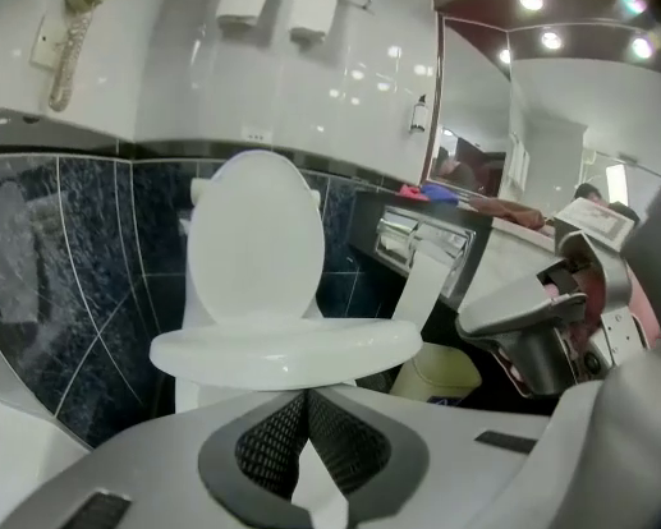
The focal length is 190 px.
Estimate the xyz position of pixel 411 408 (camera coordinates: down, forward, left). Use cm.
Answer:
(6.1, 6.9, -3.7)

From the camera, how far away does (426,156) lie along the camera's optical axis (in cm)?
85.9

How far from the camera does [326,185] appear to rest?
724mm

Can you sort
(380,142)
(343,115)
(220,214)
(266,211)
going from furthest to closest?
(380,142) > (343,115) > (266,211) > (220,214)

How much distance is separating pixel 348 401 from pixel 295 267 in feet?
1.489

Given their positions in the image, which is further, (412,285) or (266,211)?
(412,285)

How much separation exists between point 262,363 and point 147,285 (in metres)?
0.810

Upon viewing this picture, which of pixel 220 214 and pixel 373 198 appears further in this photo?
pixel 373 198

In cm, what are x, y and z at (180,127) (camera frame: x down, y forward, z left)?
(-44.8, 43.5, 44.4)

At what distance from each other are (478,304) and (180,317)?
3.310ft

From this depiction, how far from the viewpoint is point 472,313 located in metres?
0.384

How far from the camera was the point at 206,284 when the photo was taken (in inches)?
16.25

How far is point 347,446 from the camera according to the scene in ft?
0.212

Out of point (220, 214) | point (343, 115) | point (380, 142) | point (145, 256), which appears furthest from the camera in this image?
point (380, 142)

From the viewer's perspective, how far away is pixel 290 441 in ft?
0.244

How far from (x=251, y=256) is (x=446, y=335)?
2.583 feet

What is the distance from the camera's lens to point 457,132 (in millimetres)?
790

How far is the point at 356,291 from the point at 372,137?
71.7cm

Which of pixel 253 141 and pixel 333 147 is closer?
pixel 253 141

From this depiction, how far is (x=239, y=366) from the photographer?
84mm

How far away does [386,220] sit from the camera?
2.090 ft

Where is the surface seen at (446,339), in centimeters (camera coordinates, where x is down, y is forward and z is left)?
(29.6, 71.3, -48.8)

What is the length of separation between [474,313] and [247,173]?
619 millimetres
